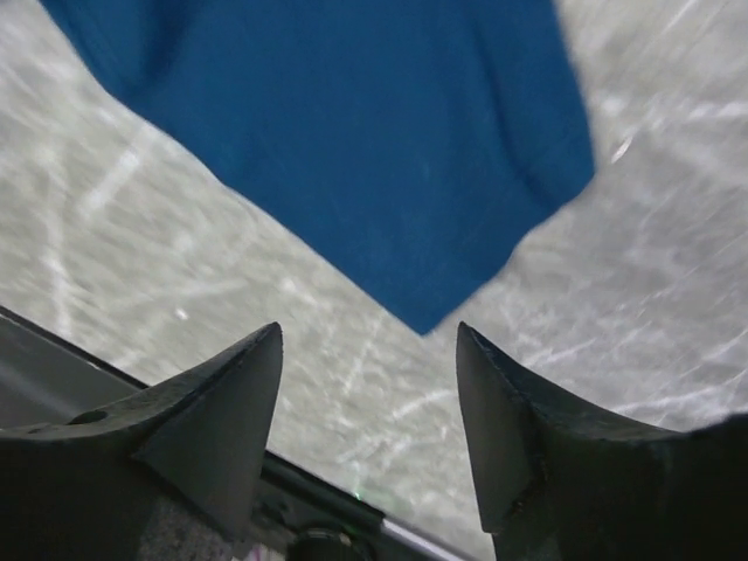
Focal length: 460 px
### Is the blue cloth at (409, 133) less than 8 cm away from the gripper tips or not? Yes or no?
No.

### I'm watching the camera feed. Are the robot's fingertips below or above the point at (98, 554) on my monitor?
Above.

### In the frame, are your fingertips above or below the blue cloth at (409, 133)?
Below.

